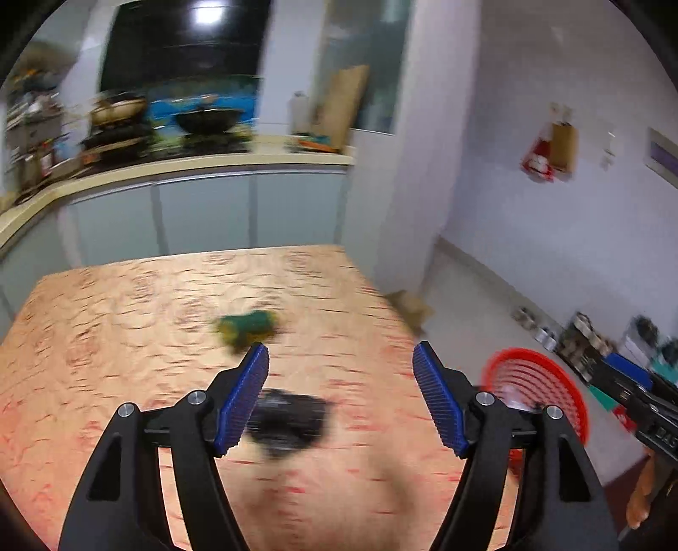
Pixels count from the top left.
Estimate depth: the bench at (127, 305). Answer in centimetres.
27.4 cm
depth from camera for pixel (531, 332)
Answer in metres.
1.415 m
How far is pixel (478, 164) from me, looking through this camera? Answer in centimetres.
180.2 cm
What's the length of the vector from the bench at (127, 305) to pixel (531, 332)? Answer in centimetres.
200.2 cm
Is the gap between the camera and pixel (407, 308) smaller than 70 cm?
No
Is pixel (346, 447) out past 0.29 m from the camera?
No
